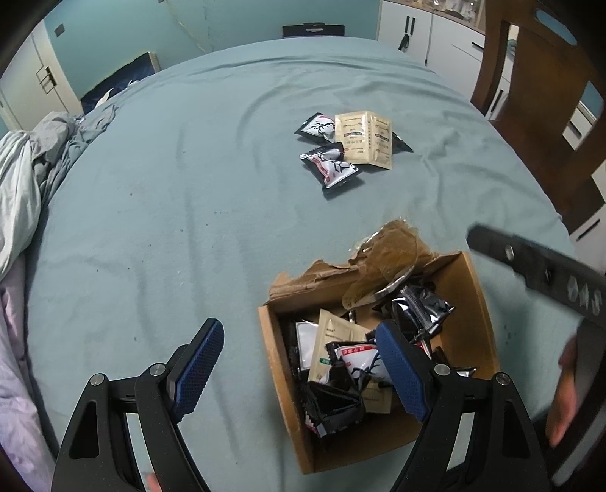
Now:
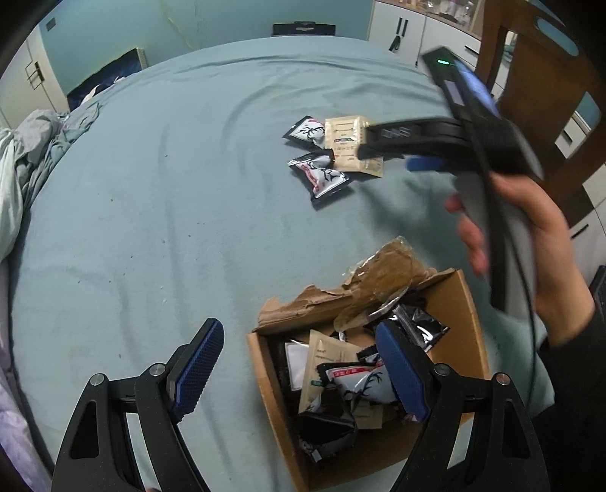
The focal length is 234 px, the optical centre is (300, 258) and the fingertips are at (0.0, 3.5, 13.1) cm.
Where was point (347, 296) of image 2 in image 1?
[354, 270]
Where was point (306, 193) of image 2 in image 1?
[318, 184]
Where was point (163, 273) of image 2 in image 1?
[180, 259]
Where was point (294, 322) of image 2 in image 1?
[303, 298]
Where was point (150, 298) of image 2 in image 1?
[167, 283]
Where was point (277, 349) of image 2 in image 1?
[287, 328]
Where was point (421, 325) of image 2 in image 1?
[428, 305]
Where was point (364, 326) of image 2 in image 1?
[373, 308]
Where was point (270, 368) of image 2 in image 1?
[281, 346]
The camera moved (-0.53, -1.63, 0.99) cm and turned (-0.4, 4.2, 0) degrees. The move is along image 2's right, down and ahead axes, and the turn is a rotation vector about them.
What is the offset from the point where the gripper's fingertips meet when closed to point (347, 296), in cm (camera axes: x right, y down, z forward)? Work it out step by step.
Same point in image 1: (354, 270)
Lens distortion: small
Without the rotation = (354, 270) rotated by (0.4, -4.2, 0) degrees = (336, 268)
Parallax in y = 268 - 296 = -28 px
Pixels from centre = 268 - 258 = 10 px
Depth = (focal length * move down - pixels from centre * move ahead) / parallax = (234 * (-1.63) - 10 * 0.99) / (-28) = (-381.42 - 9.9) / (-28) = -391.32 / (-28) = 14.0 cm
Right of the camera = (x - centre x) * depth / focal length = (347 - 300) * 14.0 / 234 = 2.8 cm
Down from the camera = (y - centre y) * depth / focal length = (296 - 258) * 14.0 / 234 = 2.3 cm
From the fingertips = (right, down, depth) - fingertips = (2.8, 2.3, 14.0) - (0.0, 3.5, 13.1) = (2.8, -1.2, 0.9) cm
If I closed now, would that point be between the fingertips? maybe
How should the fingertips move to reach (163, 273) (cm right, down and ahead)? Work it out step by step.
Same point in image 1: (180, 259)
Lens distortion: too large to triangulate
Depth by eye ≈ 21.9 cm
Right of the camera ≈ -14.7 cm
Down from the camera ≈ 1.6 cm
From the fingertips = (right, down, depth) - fingertips = (-14.7, 1.6, 21.9) - (0.0, 3.5, 13.1) = (-14.7, -1.9, 8.8) cm
If I closed now, would that point be between the fingertips? no
